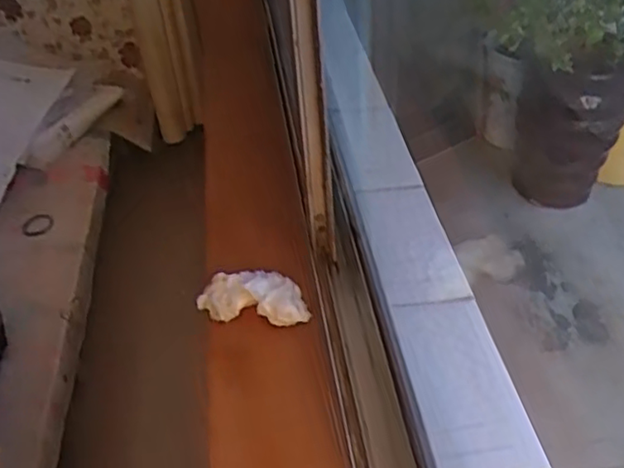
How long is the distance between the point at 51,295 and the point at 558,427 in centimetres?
127.5

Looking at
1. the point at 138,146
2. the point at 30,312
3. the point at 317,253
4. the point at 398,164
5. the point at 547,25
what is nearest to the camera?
the point at 317,253

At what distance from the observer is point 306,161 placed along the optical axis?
2.170 feet

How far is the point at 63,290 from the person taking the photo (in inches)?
59.74

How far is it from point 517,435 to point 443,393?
0.233ft

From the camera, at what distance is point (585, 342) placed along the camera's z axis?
1.81m

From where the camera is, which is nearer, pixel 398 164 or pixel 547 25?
pixel 398 164

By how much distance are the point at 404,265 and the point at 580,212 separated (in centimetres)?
162.2

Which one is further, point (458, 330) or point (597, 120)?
point (597, 120)

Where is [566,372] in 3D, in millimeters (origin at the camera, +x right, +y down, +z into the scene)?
(630, 343, 1647)

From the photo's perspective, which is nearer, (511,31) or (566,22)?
(511,31)

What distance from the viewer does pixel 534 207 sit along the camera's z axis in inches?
81.93

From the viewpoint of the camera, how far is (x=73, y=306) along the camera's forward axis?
4.866 feet

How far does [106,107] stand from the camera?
210.1cm

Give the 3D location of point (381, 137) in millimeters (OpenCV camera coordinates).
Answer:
(81, -113, 778)

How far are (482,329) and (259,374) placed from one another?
0.23 m

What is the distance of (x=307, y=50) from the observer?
55.5 centimetres

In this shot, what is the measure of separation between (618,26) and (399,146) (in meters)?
1.28

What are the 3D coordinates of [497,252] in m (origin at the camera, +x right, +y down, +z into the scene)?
(0.193, 0.019, 0.692)

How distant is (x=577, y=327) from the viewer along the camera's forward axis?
181.9 centimetres

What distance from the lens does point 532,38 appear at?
1.85 metres

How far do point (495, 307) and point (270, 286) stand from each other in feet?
4.03

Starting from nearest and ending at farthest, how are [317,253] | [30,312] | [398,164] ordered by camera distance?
[317,253] → [398,164] → [30,312]
